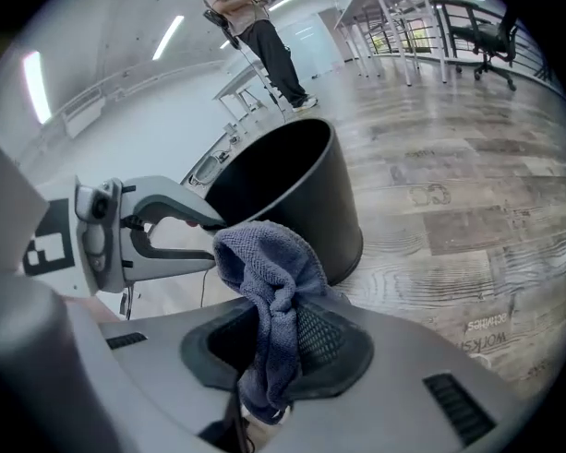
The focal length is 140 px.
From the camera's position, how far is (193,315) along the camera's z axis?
6.3 centimetres

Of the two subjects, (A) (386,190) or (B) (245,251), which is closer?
(B) (245,251)

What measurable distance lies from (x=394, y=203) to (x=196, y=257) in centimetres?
39.7

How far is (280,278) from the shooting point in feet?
0.311

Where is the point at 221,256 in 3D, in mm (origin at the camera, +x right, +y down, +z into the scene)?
(-47, 23, 99)

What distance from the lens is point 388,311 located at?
0.190 m

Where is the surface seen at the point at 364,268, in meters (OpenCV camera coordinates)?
(0.162, 0.084, 0.251)

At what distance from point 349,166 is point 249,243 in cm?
46.1

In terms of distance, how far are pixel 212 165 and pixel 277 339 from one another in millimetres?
1572

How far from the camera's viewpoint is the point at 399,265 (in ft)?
0.724

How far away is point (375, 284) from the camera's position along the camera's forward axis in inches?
8.88

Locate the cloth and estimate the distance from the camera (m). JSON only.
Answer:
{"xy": [271, 268], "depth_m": 0.094}

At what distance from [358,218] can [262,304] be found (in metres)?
0.306

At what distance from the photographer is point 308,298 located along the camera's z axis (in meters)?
0.096

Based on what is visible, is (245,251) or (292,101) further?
(292,101)

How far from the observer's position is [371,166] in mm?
372

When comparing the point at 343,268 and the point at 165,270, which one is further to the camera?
the point at 343,268

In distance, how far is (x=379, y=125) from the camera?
0.462 metres
